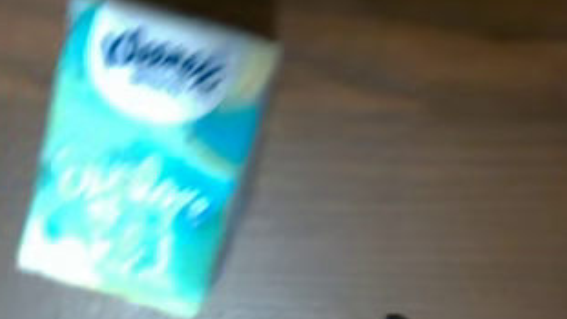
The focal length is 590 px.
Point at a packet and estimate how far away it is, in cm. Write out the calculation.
Position in the image: (163, 73)
Edges: (100, 291), (179, 16)
Size in pixels = √((179 - 100)² + (291 - 16)²) = 286 px
Physical size ≈ 7.3 cm
Depth = focal length × physical size / size in pixels = 590 × 7.3 / 286 = 15.1 cm
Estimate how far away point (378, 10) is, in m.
0.16
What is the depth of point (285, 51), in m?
0.17
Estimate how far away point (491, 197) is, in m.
0.17
